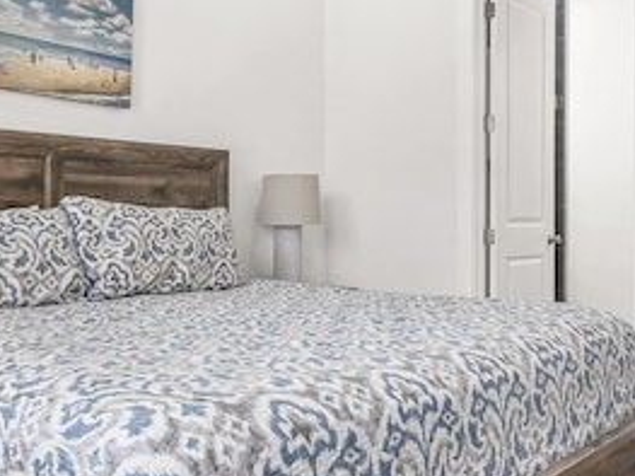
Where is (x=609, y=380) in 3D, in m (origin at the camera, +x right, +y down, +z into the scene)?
(0.76, 0.37, 2.02)

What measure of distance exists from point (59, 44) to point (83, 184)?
1.97 feet

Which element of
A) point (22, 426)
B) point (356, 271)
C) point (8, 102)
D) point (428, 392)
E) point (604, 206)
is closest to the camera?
point (22, 426)

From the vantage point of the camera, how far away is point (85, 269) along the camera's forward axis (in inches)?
104

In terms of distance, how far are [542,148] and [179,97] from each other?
2.07 meters

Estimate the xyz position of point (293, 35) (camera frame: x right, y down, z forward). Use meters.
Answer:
(-0.15, -1.17, 4.18)

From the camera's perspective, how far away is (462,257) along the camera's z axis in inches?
151

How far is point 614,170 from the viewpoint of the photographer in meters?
5.40

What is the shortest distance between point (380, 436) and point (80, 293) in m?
1.65

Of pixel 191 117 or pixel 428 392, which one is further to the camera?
pixel 191 117

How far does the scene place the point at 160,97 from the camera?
11.4 ft

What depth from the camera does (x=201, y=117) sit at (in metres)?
3.68

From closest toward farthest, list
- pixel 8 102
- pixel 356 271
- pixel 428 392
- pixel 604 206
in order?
pixel 428 392
pixel 8 102
pixel 356 271
pixel 604 206

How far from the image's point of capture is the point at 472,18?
380 cm

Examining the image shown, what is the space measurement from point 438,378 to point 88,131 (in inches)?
88.4

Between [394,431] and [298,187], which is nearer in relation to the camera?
[394,431]

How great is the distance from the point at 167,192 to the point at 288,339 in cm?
186

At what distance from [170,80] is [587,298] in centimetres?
355

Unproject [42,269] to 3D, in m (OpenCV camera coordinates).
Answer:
(-0.95, 0.11, 2.46)

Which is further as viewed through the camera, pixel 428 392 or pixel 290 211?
pixel 290 211

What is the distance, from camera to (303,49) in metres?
4.25

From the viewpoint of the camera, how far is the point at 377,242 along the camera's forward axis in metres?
4.18

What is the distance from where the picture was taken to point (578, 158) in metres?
5.57
